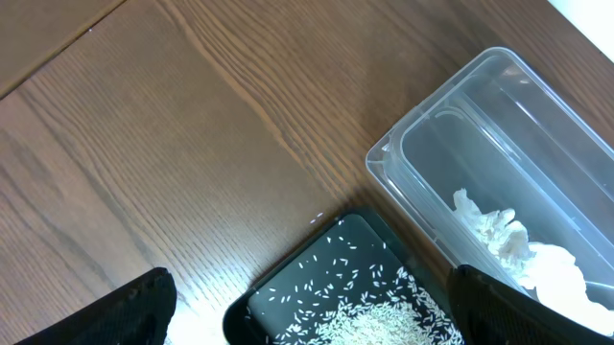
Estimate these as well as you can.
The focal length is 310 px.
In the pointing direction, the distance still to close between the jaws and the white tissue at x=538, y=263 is 15.9 centimeters.
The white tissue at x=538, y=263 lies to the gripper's right.
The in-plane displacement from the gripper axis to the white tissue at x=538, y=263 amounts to 22.2 centimeters to the right and 13.6 centimeters down.
